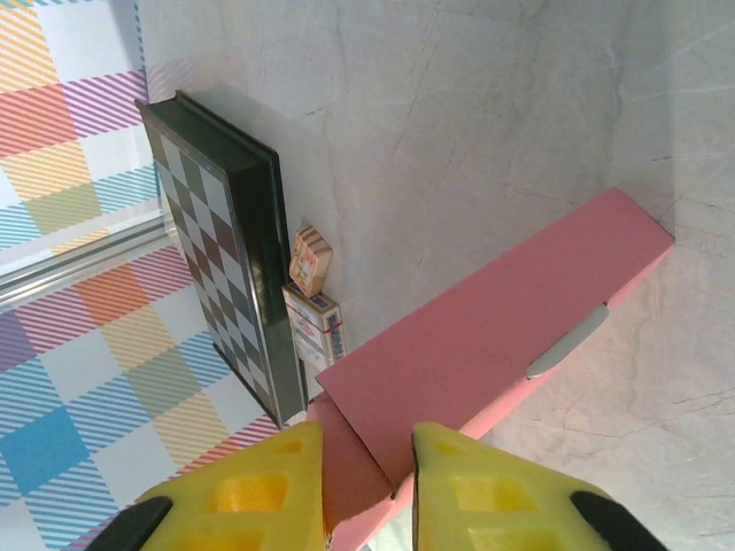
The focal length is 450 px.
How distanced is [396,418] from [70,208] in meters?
0.713

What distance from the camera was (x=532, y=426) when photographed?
9.81 inches

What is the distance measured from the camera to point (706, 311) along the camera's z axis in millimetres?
152

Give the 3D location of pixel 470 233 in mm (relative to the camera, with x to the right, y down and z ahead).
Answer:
(53, -21, 222)

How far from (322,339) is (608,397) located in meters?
0.230

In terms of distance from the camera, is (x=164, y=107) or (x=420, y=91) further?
(x=164, y=107)

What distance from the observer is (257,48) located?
29.6cm

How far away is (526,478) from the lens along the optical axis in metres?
0.068

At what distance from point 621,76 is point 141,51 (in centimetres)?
52.6

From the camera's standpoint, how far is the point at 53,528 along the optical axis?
1.963ft

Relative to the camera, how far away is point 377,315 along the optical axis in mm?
329

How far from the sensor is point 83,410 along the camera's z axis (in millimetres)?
667

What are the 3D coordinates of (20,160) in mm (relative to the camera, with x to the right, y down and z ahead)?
(-408, -140, 533)

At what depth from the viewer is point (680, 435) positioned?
0.593 ft

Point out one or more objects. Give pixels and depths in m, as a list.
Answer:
- board (224, 253): 0.412 m

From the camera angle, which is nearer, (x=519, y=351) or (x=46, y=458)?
(x=519, y=351)

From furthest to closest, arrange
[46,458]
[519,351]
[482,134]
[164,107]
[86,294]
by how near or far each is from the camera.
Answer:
[86,294], [46,458], [164,107], [482,134], [519,351]
